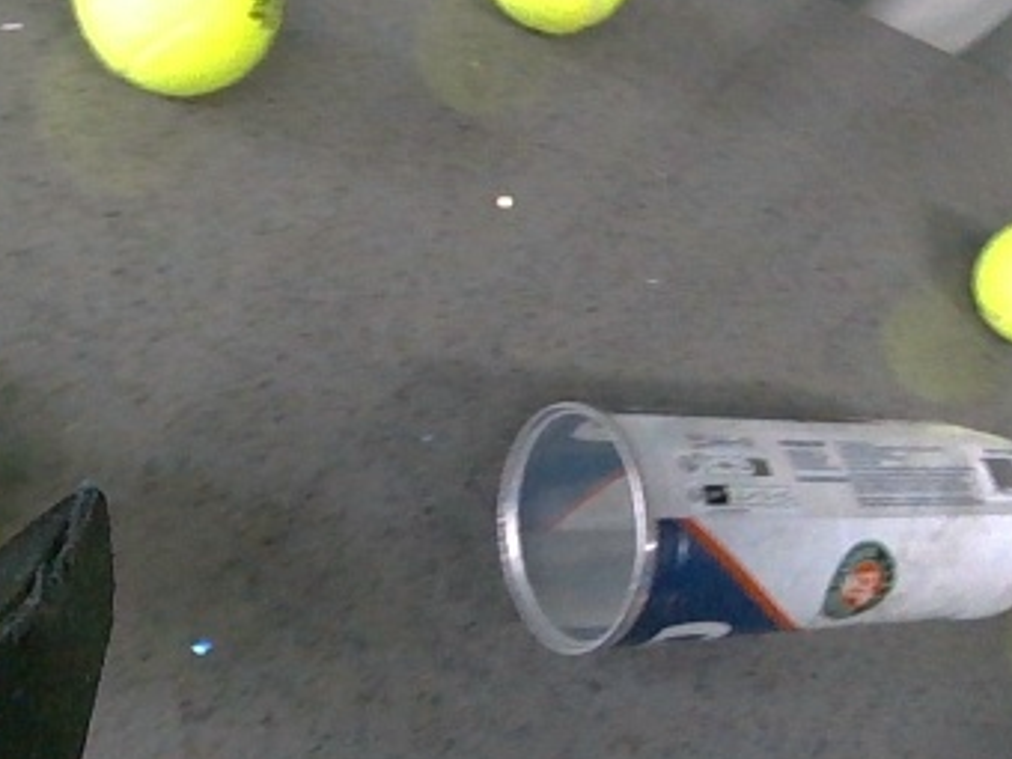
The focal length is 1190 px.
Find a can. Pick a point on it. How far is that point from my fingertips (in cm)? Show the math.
Where the fingertips would meet: at (581, 545), depth ≈ 10.2 cm
Can: at (647, 528), depth ≈ 33.3 cm
Forward = object depth - fingertip depth = 33.3 - 10.2 = 23.1 cm
Right of the fingertips ≈ 3.9 cm
Down from the fingertips ≈ 4.4 cm
Total distance = sqrt(forward^2 + right^2 + down^2) = sqrt(23.1^2 + 3.9^2 + 4.4^2) = 23.8 cm
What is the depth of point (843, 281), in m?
0.564
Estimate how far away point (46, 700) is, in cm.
8.7
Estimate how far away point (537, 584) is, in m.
0.383
